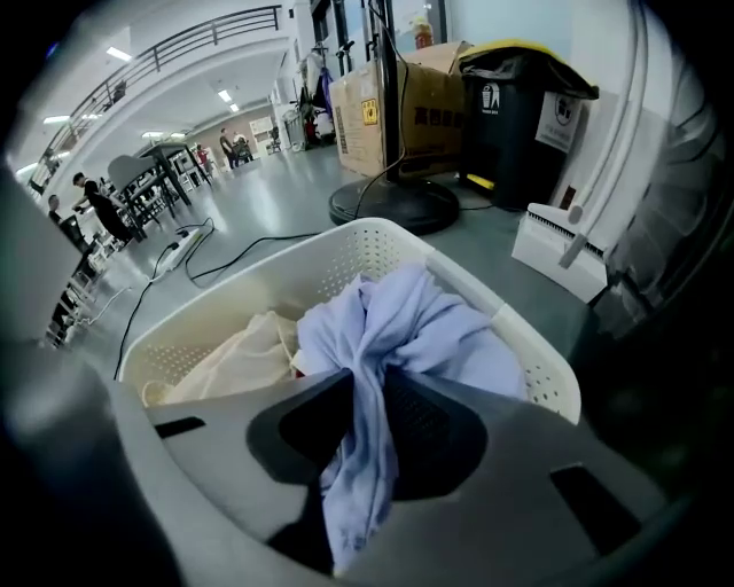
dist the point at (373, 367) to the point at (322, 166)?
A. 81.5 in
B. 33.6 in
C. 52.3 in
C
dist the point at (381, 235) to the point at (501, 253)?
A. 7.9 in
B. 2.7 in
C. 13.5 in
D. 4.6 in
C
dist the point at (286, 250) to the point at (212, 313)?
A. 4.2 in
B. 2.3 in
A
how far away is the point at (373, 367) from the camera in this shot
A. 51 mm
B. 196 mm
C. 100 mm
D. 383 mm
C
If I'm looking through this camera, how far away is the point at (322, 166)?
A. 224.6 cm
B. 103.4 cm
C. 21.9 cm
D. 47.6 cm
B
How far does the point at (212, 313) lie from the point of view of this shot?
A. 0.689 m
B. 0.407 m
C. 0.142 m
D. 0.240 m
C
